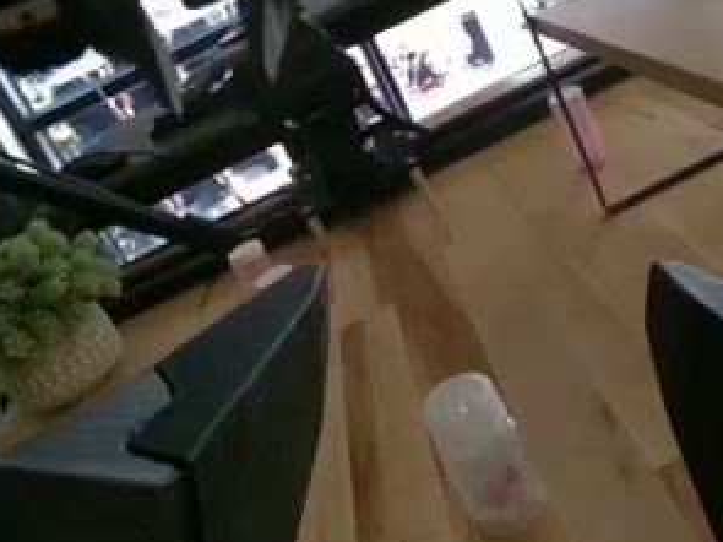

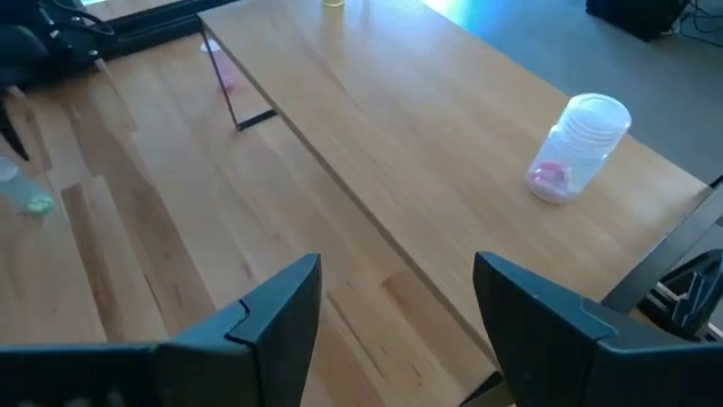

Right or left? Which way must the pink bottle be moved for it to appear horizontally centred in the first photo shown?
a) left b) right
a
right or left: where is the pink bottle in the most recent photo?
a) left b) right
b
